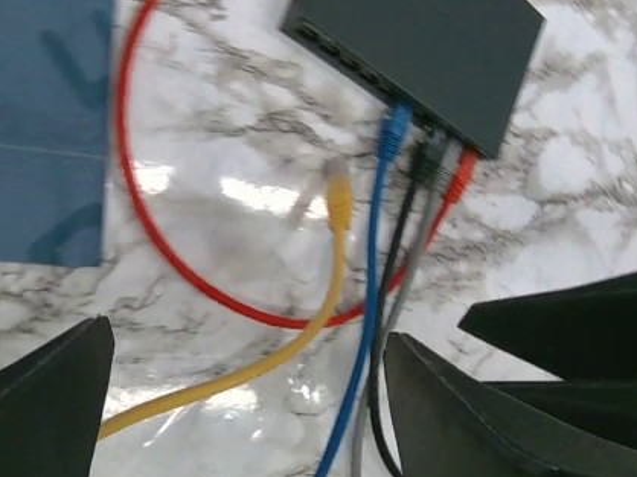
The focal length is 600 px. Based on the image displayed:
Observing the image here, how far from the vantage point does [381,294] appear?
0.346 metres

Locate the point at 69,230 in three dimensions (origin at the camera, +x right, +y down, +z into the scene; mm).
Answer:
(-109, -3, 254)

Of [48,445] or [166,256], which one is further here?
[166,256]

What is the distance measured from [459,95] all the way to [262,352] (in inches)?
7.40

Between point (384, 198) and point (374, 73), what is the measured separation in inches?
2.98

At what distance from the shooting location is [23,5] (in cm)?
23.7

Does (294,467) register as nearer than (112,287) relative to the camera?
No

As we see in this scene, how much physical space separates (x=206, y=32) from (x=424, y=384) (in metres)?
0.237

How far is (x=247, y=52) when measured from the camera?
1.017ft

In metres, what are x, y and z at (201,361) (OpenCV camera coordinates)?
(-0.061, 0.064, 0.304)

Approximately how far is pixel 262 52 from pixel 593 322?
0.668 feet

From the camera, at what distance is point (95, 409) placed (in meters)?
0.132

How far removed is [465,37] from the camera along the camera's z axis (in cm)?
36.1

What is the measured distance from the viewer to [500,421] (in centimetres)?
8.8

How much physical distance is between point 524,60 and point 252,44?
7.17 inches

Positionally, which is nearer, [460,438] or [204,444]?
[460,438]

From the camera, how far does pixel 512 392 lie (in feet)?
0.632

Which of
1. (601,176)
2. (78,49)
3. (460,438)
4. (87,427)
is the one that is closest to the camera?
(460,438)

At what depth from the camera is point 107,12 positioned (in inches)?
9.99

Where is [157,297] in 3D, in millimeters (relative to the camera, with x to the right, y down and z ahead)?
(-80, 29, 289)

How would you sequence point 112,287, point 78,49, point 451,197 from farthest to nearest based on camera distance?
point 451,197
point 112,287
point 78,49

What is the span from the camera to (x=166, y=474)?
0.970ft

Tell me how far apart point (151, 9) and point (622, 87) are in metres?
0.388
